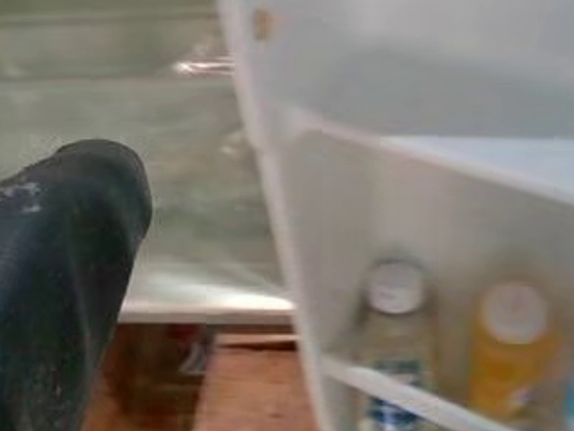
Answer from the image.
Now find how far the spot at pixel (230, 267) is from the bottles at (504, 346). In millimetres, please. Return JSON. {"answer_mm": 387}
